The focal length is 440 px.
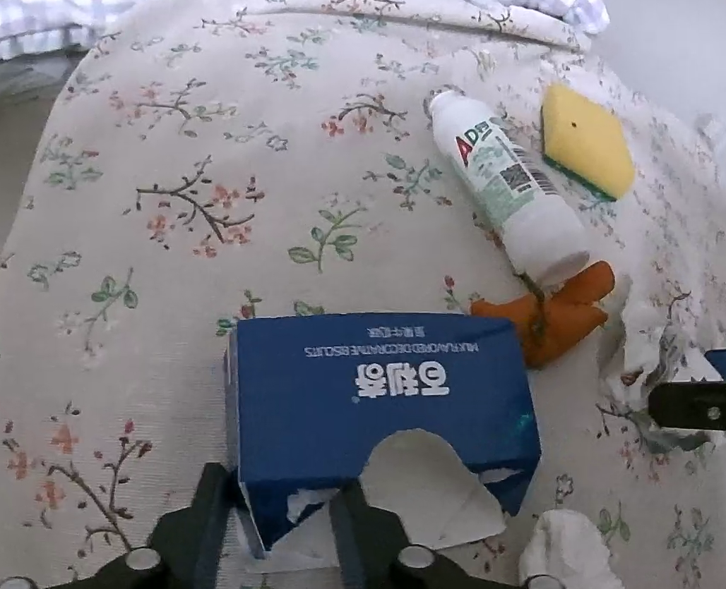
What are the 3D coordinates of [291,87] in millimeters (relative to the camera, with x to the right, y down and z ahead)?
(-36, -122, 229)

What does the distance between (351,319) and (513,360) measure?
0.179ft

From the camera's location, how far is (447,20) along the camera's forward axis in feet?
0.990

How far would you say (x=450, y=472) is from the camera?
0.116 m

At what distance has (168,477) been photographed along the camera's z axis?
11.1cm

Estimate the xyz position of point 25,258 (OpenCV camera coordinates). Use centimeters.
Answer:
(-13.8, -2.1, 14.1)

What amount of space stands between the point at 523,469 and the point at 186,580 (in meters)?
0.100

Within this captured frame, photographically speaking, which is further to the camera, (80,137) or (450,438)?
(80,137)

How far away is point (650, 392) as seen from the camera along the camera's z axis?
0.152 m

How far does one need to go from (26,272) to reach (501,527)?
20.3 centimetres

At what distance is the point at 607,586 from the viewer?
0.108 metres

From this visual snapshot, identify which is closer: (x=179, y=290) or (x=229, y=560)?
(x=229, y=560)

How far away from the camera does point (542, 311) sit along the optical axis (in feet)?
0.541

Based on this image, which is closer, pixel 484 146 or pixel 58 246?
pixel 58 246

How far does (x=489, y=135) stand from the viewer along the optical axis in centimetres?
19.2

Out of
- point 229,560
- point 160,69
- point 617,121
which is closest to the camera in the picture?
point 229,560

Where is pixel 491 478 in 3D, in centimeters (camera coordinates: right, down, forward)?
(4.1, 5.3, 11.9)

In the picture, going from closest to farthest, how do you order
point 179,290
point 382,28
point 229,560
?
point 229,560 → point 179,290 → point 382,28

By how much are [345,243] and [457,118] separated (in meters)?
0.094

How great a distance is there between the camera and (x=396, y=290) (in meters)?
0.167

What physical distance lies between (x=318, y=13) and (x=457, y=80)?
0.120m

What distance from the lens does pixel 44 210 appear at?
15.5 cm

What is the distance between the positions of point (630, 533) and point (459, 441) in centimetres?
10.7
